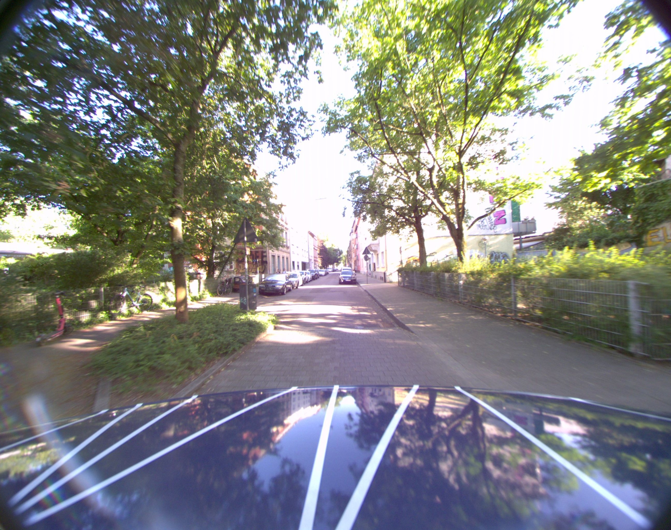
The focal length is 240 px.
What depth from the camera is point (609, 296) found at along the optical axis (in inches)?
147

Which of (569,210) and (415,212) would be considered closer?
(415,212)

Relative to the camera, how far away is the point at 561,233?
19604 mm

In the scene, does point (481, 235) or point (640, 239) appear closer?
point (640, 239)

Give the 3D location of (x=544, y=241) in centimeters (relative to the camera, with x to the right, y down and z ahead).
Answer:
(1921, -246, 2181)

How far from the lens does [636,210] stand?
1164cm

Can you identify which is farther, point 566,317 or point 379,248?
point 379,248

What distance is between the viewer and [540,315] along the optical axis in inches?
195

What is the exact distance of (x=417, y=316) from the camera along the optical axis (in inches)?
305

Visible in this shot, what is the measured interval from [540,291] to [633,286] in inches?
51.6

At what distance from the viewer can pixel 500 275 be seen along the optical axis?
22.4ft

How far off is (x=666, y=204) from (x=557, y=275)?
37.8 ft

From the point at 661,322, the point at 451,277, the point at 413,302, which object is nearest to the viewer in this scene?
the point at 661,322

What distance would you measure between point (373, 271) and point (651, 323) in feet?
95.5

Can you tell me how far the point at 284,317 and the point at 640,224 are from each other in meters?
17.5

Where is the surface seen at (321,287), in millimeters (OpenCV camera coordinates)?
(-1365, 1791, 21392)

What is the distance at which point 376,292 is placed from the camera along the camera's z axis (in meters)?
15.4

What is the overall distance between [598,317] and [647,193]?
45.4ft

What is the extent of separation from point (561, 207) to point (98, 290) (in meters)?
30.6

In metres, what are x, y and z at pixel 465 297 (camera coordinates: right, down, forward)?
(4.61, 1.07, 8.45)

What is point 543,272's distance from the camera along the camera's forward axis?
18.3 ft

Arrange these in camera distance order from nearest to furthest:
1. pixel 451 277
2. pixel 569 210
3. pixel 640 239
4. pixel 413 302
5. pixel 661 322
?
pixel 661 322 → pixel 451 277 → pixel 413 302 → pixel 640 239 → pixel 569 210

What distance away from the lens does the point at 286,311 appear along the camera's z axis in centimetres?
1008
